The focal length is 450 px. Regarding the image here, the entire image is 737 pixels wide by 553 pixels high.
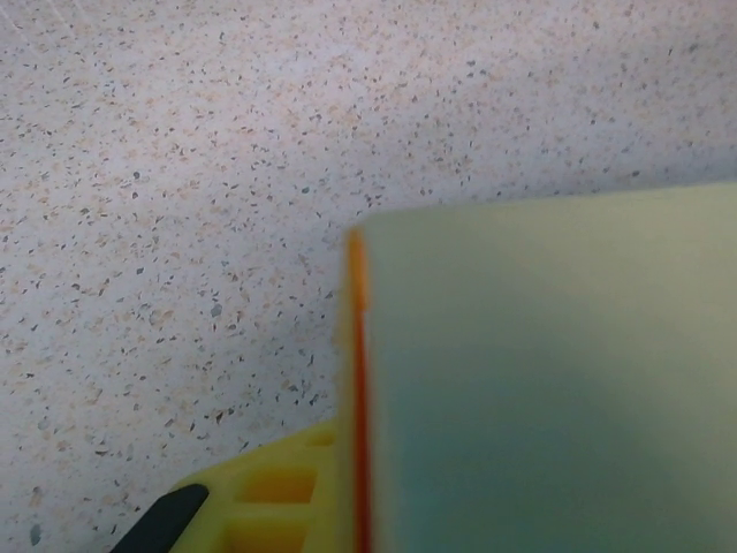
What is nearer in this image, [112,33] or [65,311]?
[65,311]

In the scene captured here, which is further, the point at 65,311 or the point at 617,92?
the point at 617,92

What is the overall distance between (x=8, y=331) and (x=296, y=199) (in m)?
0.121

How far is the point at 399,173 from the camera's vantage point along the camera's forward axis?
193 mm

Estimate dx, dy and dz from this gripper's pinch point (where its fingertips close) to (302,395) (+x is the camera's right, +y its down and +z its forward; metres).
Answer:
(-0.023, 0.006, 0.057)

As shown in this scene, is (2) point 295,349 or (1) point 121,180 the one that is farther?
(1) point 121,180

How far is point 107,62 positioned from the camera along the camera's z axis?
24.5 centimetres

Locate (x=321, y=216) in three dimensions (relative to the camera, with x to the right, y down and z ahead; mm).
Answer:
(-19, -25, 185)

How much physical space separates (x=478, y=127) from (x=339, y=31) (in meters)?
0.102

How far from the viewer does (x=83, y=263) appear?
0.596ft

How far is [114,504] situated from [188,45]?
228mm

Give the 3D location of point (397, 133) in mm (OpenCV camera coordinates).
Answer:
(13, -65, 204)

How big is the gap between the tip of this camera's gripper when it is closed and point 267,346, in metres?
0.076

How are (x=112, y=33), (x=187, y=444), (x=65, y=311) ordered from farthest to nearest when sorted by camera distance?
1. (x=112, y=33)
2. (x=65, y=311)
3. (x=187, y=444)

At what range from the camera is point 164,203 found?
194 mm

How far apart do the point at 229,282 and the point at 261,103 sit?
3.94 inches

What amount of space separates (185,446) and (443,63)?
0.206m

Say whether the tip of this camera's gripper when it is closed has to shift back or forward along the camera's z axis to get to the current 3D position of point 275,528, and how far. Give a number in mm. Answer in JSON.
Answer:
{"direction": "back", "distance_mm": 36}

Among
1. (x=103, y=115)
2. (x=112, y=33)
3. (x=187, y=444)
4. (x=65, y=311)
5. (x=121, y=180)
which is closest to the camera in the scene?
(x=187, y=444)

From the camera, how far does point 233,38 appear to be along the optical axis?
0.247 metres

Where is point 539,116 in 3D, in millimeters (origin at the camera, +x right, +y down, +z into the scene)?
(78, -73, 204)

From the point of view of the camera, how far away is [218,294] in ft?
0.560

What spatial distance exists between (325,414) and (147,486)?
0.059m

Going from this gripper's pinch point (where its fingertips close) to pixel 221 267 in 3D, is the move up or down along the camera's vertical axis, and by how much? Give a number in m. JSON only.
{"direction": "up", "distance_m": 0.037}

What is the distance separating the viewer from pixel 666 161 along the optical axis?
18.6 cm

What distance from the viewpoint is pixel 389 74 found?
22.4 centimetres

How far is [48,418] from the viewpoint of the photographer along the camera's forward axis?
0.152 meters
